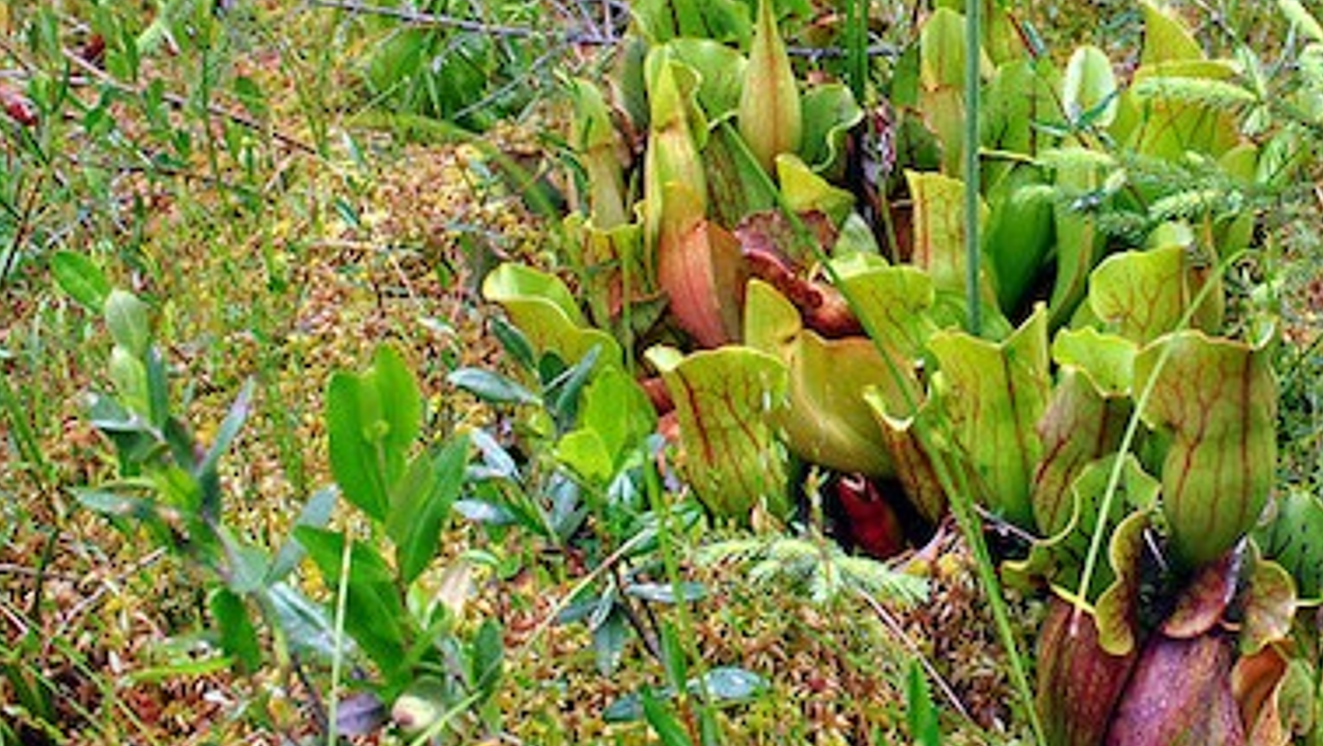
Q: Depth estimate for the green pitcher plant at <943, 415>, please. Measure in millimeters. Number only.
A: 750
